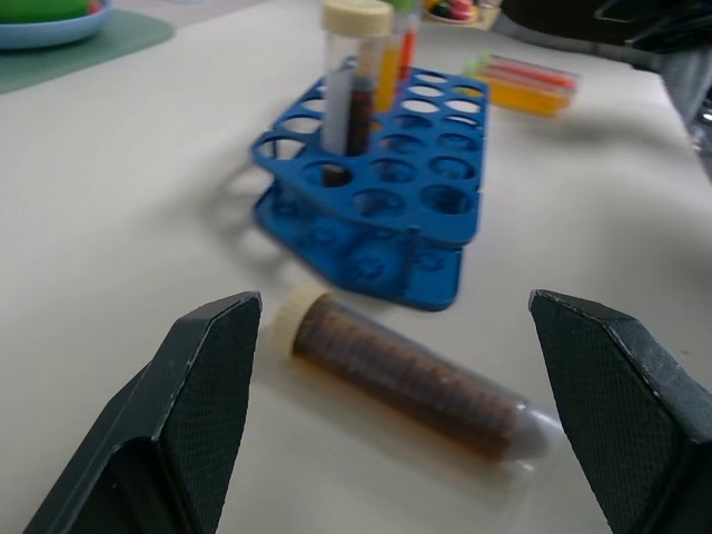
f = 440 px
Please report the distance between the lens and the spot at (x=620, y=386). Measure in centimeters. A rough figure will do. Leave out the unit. 7
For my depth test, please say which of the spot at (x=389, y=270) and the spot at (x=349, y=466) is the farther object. spot at (x=389, y=270)
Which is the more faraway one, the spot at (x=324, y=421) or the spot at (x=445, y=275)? spot at (x=445, y=275)
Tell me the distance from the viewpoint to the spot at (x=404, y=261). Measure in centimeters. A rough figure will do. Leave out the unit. 22
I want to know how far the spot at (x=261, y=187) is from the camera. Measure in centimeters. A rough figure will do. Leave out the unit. 30
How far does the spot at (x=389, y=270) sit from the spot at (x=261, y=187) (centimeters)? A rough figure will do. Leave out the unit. 12
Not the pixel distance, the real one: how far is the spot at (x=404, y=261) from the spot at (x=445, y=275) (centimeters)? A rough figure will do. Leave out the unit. 4
